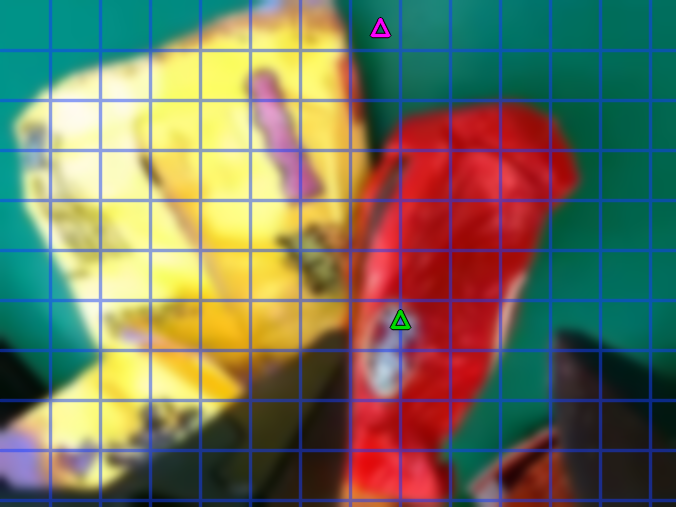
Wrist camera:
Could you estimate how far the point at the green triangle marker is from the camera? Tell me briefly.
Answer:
About 11.4 cm.
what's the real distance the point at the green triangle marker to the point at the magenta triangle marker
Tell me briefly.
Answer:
About 5.3 cm, straight-line.
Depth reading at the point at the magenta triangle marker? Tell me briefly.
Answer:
I'd say 11.9 cm.
